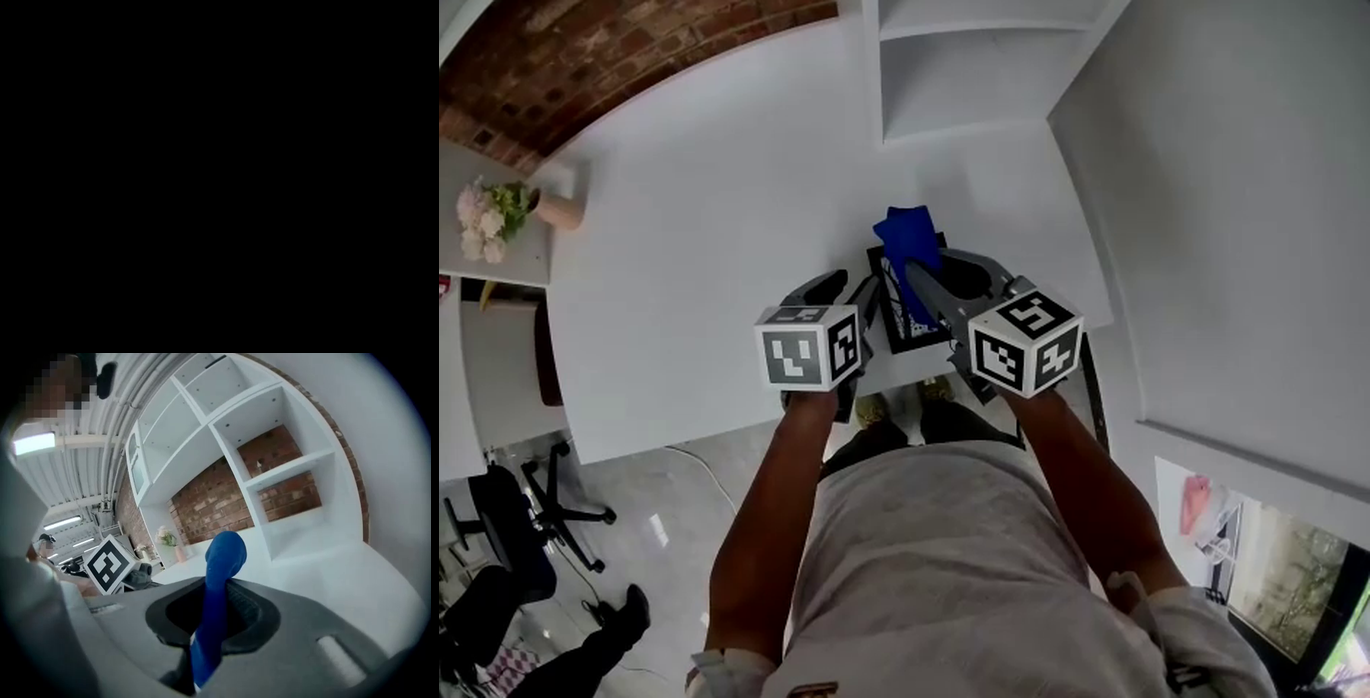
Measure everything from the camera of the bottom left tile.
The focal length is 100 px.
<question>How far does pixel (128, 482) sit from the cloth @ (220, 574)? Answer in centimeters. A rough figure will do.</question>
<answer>Around 224cm.</answer>
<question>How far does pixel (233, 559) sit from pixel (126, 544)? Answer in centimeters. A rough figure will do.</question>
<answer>Around 286cm.</answer>
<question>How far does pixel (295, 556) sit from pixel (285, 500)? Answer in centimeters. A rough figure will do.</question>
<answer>Around 34cm.</answer>
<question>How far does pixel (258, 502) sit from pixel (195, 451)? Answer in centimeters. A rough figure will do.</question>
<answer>Around 35cm.</answer>
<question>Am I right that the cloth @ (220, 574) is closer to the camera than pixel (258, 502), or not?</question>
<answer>Yes.</answer>
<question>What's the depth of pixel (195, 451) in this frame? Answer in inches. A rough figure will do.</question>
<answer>15in.</answer>
